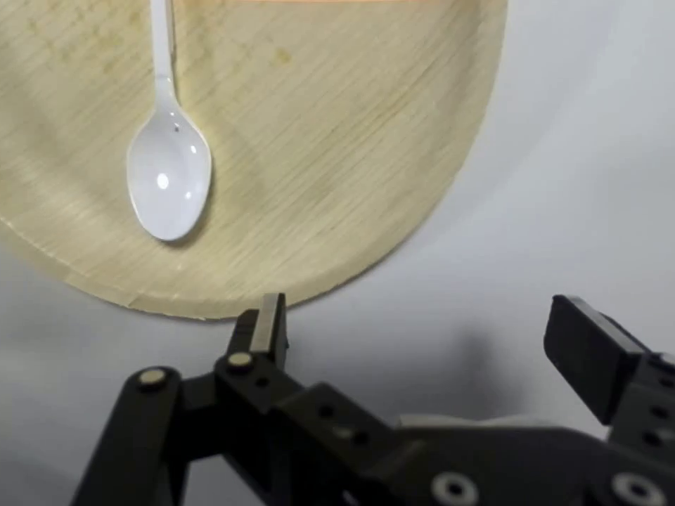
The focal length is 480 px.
Operator: Which of these is closer to the viewer: the spoon plate @ (334,155) or the spot at pixel (152,466)?
Robot: The spot at pixel (152,466).
Operator: distance camera the spot at pixel (14,173)
Roughly is fine.
Robot: About 9 inches.
Operator: How far away does the spot at pixel (451,95) sit from the point where this was shot? Roughly is fine.
Robot: About 8 inches.
Operator: What distance separates the spot at pixel (125,195) from the camera? Roughly is fine.
Robot: About 9 inches.
Operator: i need the depth for the spot at pixel (489,410)
Roughly is fine.
Robot: About 10 inches.
